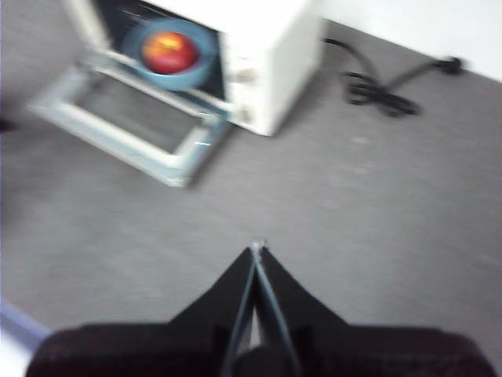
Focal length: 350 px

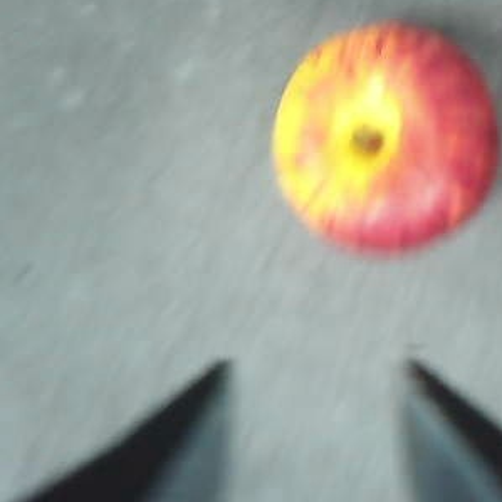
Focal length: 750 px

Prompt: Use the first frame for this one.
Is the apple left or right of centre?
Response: left

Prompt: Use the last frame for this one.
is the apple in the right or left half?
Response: right

